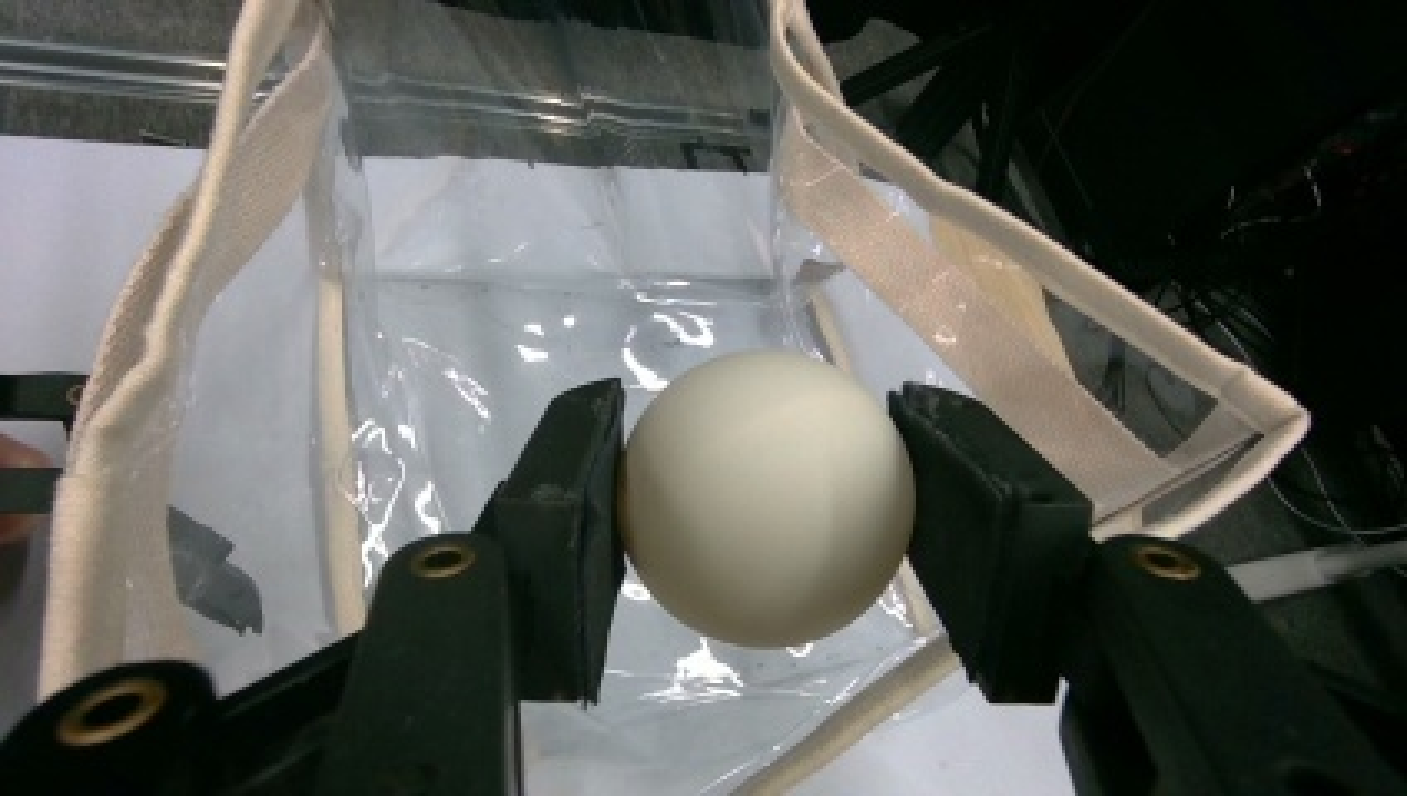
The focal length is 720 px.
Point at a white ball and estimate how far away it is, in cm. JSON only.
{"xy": [768, 475], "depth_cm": 8.4}
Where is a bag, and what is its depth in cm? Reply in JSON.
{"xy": [370, 303], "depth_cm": 31.4}
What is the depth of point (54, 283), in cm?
27.8
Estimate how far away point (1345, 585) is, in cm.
130.5
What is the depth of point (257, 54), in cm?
12.7
